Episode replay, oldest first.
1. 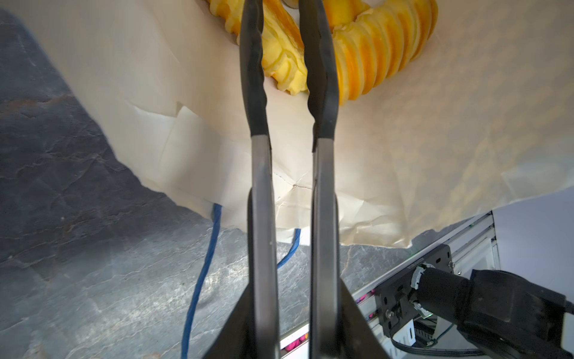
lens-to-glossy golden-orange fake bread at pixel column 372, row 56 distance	7.3 inches
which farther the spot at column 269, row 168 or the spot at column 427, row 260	The spot at column 427, row 260
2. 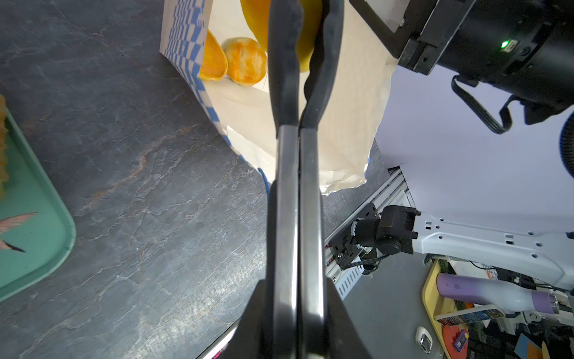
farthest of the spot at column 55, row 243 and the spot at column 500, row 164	The spot at column 500, row 164
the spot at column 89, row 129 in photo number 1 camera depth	6.3 inches
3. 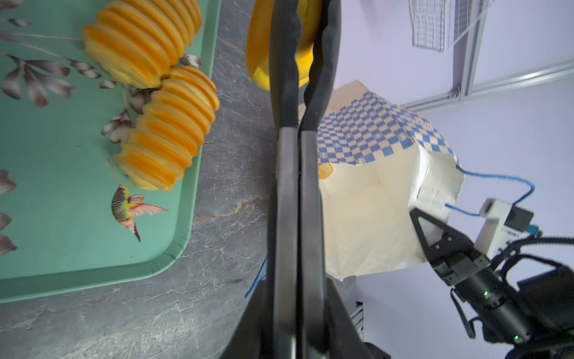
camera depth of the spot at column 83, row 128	7.4 inches
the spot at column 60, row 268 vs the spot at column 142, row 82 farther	The spot at column 142, row 82
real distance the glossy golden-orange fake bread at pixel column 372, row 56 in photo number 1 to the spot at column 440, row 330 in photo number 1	17.3 inches
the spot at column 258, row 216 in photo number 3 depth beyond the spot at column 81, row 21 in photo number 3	6.9 inches
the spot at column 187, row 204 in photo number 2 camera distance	12.3 inches
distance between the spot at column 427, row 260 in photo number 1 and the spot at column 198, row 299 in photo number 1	14.4 inches
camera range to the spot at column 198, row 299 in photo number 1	7.4 inches
